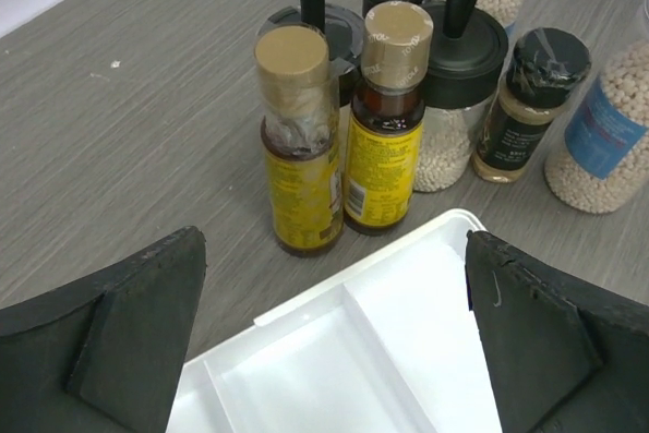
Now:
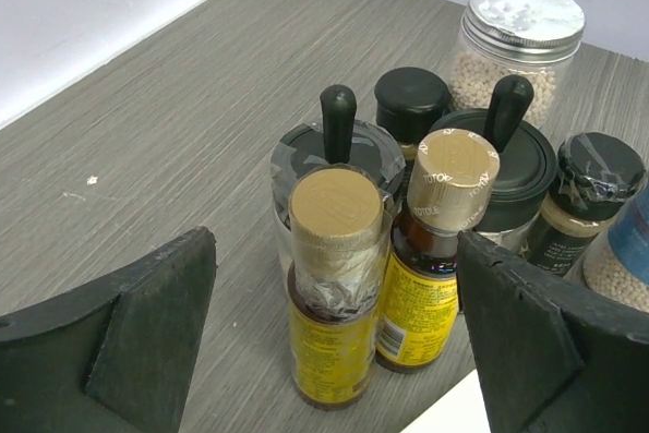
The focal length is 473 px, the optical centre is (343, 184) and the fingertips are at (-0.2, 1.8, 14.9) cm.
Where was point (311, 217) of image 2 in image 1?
[269, 59]
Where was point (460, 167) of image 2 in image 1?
[399, 30]
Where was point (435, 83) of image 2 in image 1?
out of view
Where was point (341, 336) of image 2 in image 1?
[301, 174]
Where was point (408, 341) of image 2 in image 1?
[368, 200]
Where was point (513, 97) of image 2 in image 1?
out of view
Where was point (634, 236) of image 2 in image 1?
[582, 128]
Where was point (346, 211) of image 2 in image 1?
[297, 56]
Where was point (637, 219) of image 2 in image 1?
[585, 113]
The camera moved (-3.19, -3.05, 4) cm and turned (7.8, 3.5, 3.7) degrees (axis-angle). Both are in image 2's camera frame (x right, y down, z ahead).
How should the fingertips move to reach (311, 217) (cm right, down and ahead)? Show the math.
In image 1: (269, 59)
Lens distortion: small
Corrected for the turn = (269, 59) rotated by (-7.8, -3.5, -3.7) degrees = (236, 131)
Shift in y = 131 - 217 = -86 px
Pixels from centre = 131 - 184 = -53 px
Depth = (focal length * move down - pixels from centre * move ahead) / shift = (473 * (-3.05) - (-53) * 4) / (-86) = (-1442.65 - (-212)) / (-86) = -1230.65 / (-86) = 14.3 cm
Right of the camera = (x - centre x) * depth / focal length = (311 - 343) * 14.3 / 473 = -1.0 cm
Down from the camera = (y - centre y) * depth / focal length = (217 - 184) * 14.3 / 473 = 1.0 cm
From the fingertips = (right, down, depth) - fingertips = (-1.0, 1.0, 14.3) - (-0.2, 1.8, 14.9) = (-0.8, -0.8, -0.6) cm
Between the fingers? yes
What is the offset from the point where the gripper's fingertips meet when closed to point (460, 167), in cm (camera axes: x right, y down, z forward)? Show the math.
In image 1: (399, 30)
Lens distortion: small
Corrected for the turn = (399, 30) rotated by (-7.8, -3.5, -3.7) degrees = (361, 97)
Shift in x = 361 - 460 = -99 px
Pixels from centre = 361 - 343 = 18 px
Depth = (focal length * move right - pixels from centre * move ahead) / shift = (473 * (-3.19) - 18 * 4) / (-99) = (-1508.87 - 72) / (-99) = -1580.87 / (-99) = 16.0 cm
Right of the camera = (x - centre x) * depth / focal length = (460 - 343) * 16.0 / 473 = 4.0 cm
Down from the camera = (y - centre y) * depth / focal length = (167 - 184) * 16.0 / 473 = -0.6 cm
From the fingertips = (right, down, depth) - fingertips = (4.0, -0.6, 16.0) - (-0.2, 1.8, 14.9) = (4.2, -2.4, 1.1) cm
Between the fingers? no
